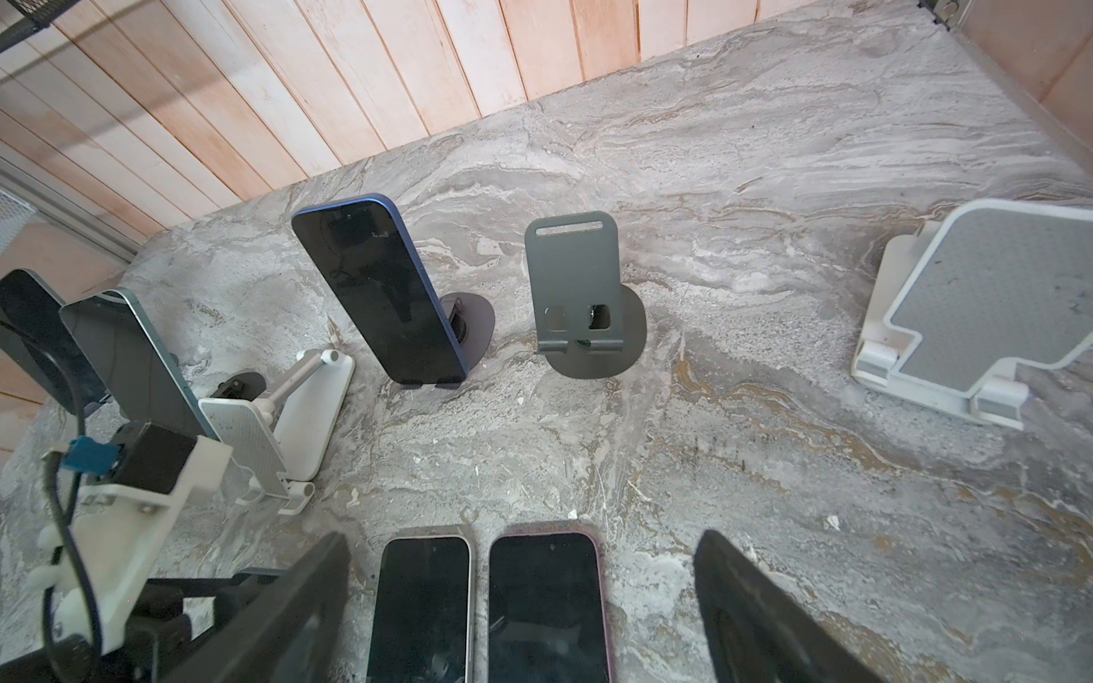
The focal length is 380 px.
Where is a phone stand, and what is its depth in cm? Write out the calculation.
Location: (590, 311)
Edge pixels: (576, 214), (597, 378)
Size in the image = √((597 − 576)² + (378 − 214)²) = 165 px
Real size ≈ 11.8 cm
Distance = focal length × real size ÷ size in the image = 380 × 11.8 ÷ 165 = 27.2 cm
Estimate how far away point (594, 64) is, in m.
0.450
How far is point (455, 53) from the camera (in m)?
0.446
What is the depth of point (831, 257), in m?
0.271
